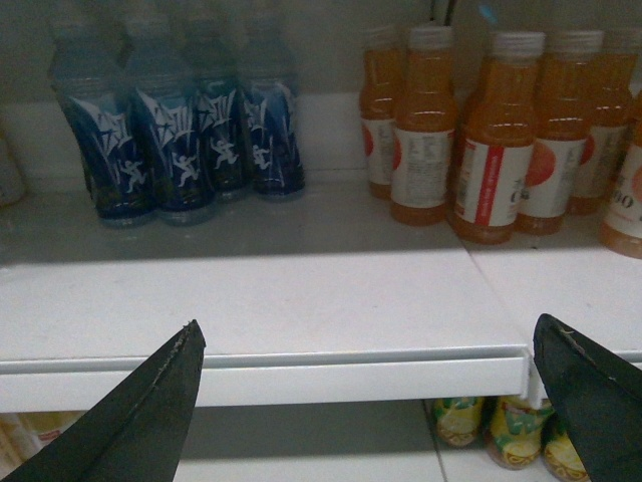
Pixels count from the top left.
### remaining fingertip advance to the bottle seen at [563, 107]?
A. 27 inches
B. 13 inches
C. 18 inches
B. 13 inches

### Left or right: where is the bottle seen at [563, 107] relative to the jaws?
A. right
B. left
A. right

